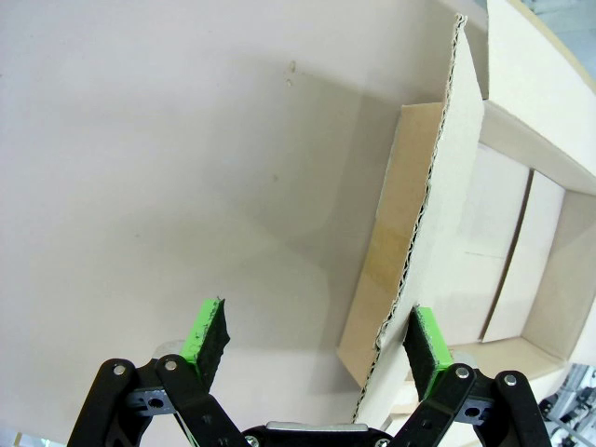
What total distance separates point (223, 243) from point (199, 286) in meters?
0.04

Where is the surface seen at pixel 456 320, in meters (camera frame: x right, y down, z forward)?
(0.194, 0.113, 0.374)

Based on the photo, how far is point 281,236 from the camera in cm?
28.3

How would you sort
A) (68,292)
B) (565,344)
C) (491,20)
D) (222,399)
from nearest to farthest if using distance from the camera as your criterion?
(491,20) → (68,292) → (222,399) → (565,344)

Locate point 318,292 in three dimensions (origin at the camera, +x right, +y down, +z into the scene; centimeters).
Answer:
(1.8, 5.9, 30.6)

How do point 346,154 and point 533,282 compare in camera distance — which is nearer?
point 346,154

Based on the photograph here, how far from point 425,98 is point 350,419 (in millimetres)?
368

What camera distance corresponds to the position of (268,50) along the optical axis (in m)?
0.24

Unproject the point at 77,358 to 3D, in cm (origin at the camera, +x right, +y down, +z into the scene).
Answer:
(-20.4, 12.0, 24.8)

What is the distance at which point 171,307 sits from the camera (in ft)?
0.88

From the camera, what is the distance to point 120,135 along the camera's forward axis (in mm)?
224

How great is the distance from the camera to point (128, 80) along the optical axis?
21.5 centimetres

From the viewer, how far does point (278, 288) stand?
0.29 m

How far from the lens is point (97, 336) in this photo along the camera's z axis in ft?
0.82

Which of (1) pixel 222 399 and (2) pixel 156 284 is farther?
(1) pixel 222 399

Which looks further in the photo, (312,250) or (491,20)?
(312,250)

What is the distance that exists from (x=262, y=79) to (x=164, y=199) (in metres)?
0.12

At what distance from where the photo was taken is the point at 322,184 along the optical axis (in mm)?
283

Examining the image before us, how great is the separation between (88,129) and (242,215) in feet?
0.47

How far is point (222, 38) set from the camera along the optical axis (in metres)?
0.23

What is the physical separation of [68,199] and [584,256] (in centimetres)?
61.0

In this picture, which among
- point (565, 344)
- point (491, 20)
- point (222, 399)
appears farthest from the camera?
point (565, 344)

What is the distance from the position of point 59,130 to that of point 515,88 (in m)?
0.34
